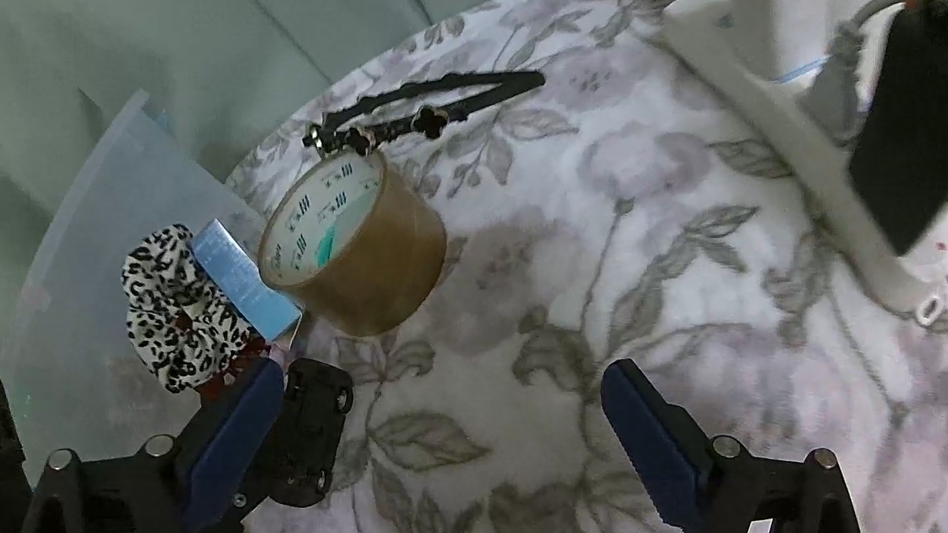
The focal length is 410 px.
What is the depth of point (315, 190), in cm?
22.8
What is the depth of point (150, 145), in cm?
23.5
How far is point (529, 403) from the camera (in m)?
0.143
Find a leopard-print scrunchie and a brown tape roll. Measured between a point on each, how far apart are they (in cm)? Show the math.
Leopard-print scrunchie: pixel (184, 349), depth ≈ 17.0 cm
Brown tape roll: pixel (367, 283), depth ≈ 17.8 cm
Offset across the image ≈ 10.2 cm
Depth offset = 17.8 - 17.0 = 0.8 cm
Total distance = √(offset across the image² + depth offset²) = √(10.2² + 0.8²) = 10.2 cm
